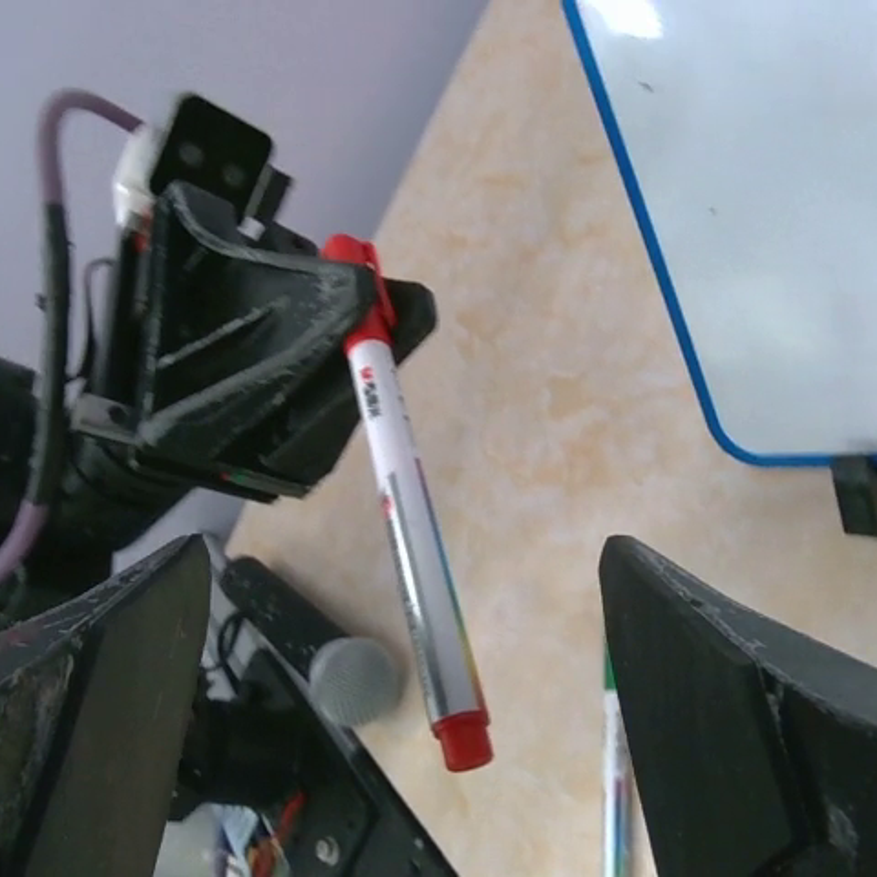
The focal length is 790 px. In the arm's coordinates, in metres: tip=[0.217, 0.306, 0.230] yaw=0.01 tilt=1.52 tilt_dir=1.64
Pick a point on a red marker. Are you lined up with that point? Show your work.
Red marker: at (412, 530)
Where the gripper would land if lowered straight down: (433, 563)
Offset right in the picture ≈ -0.005 m
Offset up in the picture ≈ 0.009 m
Picture right, in the arm's axes = (cos(yaw), sin(yaw)) = (cos(0.01), sin(0.01)) = (1.000, 0.010)
Picture up, in the arm's axes = (-sin(yaw), cos(yaw)) = (-0.010, 1.000)
Move = offset right · picture right + offset up · picture up = -0.005 · (1.000, 0.010) + 0.009 · (-0.010, 1.000) = (-0.005, 0.009) m
Target = tip + move = (0.217, 0.306) + (-0.005, 0.009) = (0.212, 0.315) m
Distance to move = √((-0.005)² + 0.009²) = 0.010 m
Lined up (within 0.02 m)? 0.010 < 0.02, so yes
